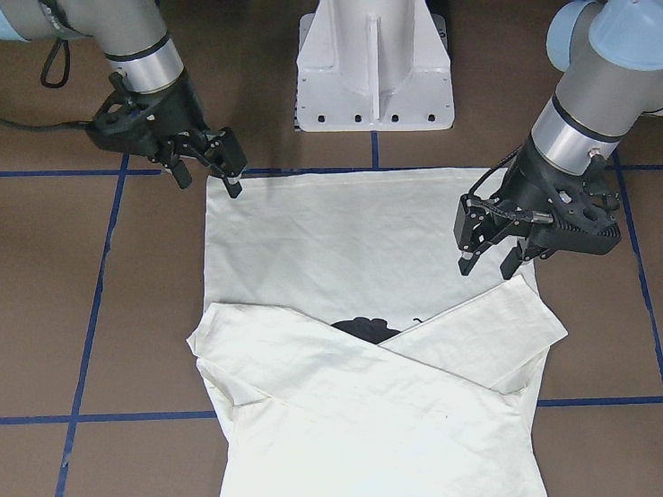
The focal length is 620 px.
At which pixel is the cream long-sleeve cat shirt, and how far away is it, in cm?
(372, 428), 81.6 cm
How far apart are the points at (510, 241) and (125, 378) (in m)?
0.59
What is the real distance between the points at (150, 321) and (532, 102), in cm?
71.8
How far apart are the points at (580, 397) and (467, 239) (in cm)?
32.2
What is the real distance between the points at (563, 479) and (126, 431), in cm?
57.4
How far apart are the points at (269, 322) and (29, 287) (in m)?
0.35
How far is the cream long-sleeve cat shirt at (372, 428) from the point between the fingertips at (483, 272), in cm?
25.6
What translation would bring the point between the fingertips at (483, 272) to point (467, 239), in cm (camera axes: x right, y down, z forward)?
-2.3, -2.9, -7.1
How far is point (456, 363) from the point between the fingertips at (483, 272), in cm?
18.1
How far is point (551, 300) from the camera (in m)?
0.91
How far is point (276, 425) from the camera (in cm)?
80.7
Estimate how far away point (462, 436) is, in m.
0.82
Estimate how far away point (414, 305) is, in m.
0.89
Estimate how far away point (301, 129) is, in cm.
101.8
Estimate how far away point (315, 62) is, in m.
1.05
